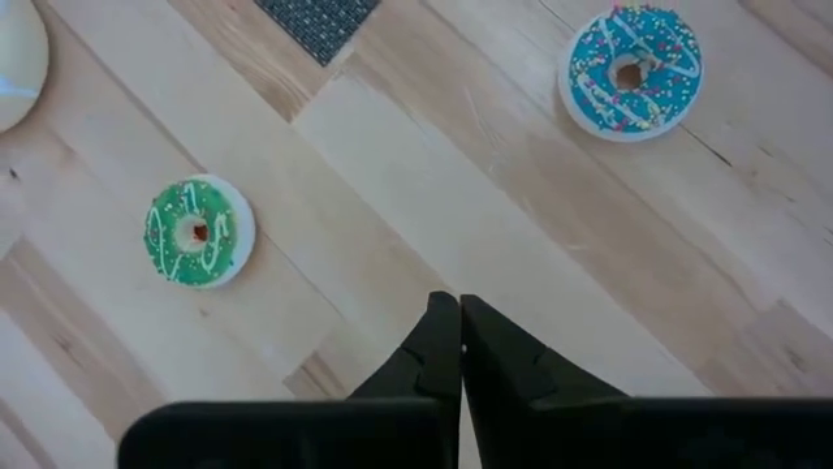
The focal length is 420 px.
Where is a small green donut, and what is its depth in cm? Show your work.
Location: (201, 219)
Endpoints: (179, 181), (220, 284)
Size in the image = √((220 - 179)² + (284 - 181)²) = 111 px
Actual size ≈ 4.7 cm
Distance from the camera = focal length · actual size / size in the image = 420 · 4.7 / 111 = 17.8 cm
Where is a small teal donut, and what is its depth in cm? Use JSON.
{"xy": [641, 37], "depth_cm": 14.8}
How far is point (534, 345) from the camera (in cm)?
7.5
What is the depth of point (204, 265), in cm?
17.9
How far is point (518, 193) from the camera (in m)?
0.173
